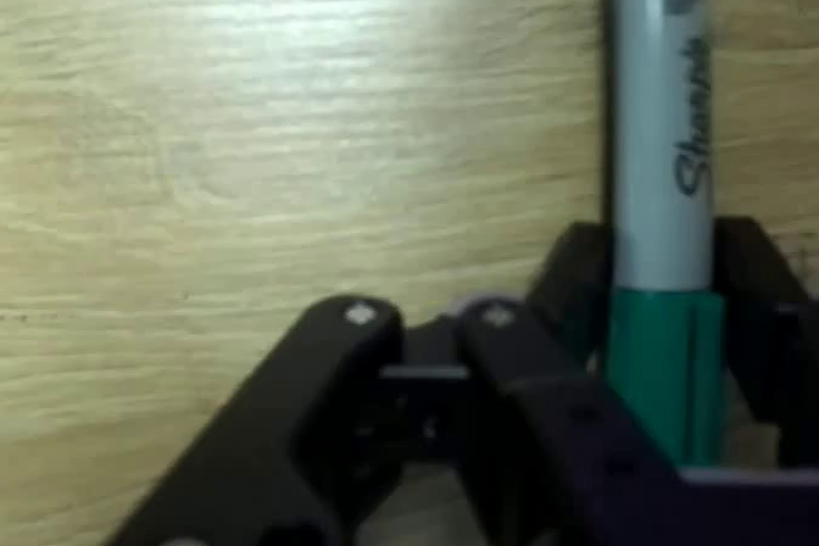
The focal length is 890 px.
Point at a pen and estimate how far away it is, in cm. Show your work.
Location: (661, 72)
Opposite edges: (608, 134), (710, 131)
Span in the image = √((710 − 608)² + (134 − 131)²) = 102 px
Real span ≈ 1.8 cm
Distance from the camera = focal length × real span / span in the image = 890 × 1.8 / 102 = 15.7 cm
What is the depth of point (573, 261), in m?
0.15
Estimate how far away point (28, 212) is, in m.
0.16
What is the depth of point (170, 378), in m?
0.17
